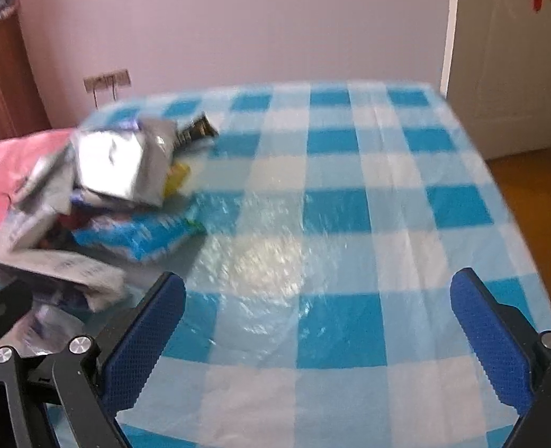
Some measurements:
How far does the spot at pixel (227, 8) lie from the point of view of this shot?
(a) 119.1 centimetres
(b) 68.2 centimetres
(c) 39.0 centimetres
(a)
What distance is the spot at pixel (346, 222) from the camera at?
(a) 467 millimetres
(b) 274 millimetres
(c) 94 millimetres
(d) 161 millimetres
(b)
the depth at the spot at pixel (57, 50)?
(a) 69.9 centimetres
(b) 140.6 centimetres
(b)
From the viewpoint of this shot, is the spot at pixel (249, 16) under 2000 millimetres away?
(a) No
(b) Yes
(b)
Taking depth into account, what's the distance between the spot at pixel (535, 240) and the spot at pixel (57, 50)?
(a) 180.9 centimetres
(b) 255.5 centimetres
(b)
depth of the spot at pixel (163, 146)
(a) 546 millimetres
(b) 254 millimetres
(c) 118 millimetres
(b)
